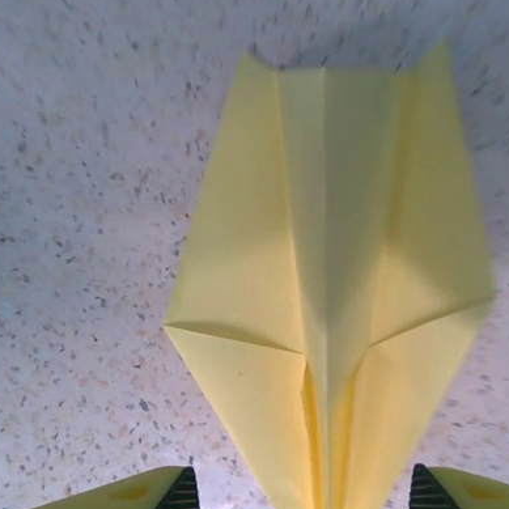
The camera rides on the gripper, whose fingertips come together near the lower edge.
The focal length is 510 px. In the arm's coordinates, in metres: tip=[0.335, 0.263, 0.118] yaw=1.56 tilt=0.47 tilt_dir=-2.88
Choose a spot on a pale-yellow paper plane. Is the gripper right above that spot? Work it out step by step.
Pale-yellow paper plane: pixel (331, 300)
Where the gripper would land: (337, 402)
Gap right in the image ≈ -0.001 m
Gap up in the image ≈ 0.035 m
Image right, in the arm's axes = (cos(yaw), sin(yaw)) = (cos(1.56), sin(1.56)) = (0.011, 1.000)
Image up, in the arm's axes = (-sin(yaw), cos(yaw)) = (-1.000, 0.011)
Move = gap right · image right + gap up · image up = -0.001 · (0.011, 1.000) + 0.035 · (-1.000, 0.011) = (-0.035, -0.001) m
New position = tip + move = (0.335, 0.263) + (-0.035, -0.001) = (0.300, 0.262) m
Length of the move = √((-0.035)² + (-0.001)²) = 0.035 m
Lined up (within 0.02 m)? 0.035 ≥ 0.02, so no
